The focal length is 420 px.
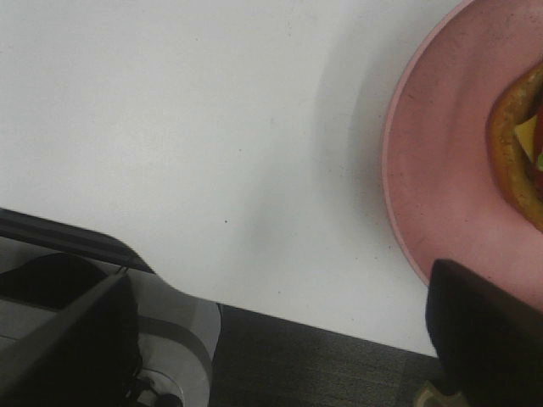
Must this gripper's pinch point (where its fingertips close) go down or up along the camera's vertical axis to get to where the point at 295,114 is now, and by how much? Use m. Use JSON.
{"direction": "up", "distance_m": 0.075}

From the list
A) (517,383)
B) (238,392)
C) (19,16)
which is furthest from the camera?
(238,392)

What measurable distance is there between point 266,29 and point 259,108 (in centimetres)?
4.5

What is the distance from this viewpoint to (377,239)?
26.0cm

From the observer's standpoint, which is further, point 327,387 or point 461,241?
point 327,387

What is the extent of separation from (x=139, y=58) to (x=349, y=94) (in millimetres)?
123

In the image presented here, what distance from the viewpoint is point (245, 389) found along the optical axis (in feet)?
3.426

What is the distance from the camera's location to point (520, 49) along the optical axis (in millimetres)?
246

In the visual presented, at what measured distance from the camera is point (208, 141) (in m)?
0.248

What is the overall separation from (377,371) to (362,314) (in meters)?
0.888

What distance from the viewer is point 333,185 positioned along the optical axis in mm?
255

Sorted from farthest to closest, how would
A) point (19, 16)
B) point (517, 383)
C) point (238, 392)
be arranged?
point (238, 392), point (19, 16), point (517, 383)

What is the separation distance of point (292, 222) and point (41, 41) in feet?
0.573

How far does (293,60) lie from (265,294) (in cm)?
14.1

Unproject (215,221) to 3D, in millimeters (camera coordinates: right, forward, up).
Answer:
(-34, 253, -20)

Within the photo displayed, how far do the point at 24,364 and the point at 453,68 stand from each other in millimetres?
242

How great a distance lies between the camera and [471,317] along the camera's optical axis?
9.4cm

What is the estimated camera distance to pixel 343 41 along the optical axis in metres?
0.248

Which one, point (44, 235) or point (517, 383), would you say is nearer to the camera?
point (517, 383)

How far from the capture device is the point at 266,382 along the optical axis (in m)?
1.044

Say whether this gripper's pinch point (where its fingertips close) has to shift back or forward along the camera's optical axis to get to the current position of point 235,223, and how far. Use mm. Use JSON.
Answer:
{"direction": "forward", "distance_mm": 133}

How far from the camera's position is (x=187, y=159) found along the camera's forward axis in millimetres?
249

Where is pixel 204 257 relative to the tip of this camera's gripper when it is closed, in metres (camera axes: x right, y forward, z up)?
(-0.041, 0.135, -0.010)

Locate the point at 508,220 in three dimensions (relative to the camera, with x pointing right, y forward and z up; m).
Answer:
(0.146, 0.265, -0.020)

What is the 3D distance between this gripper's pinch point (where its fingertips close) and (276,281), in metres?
0.141

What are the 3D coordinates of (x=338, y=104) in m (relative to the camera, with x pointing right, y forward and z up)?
(0.039, 0.251, 0.049)
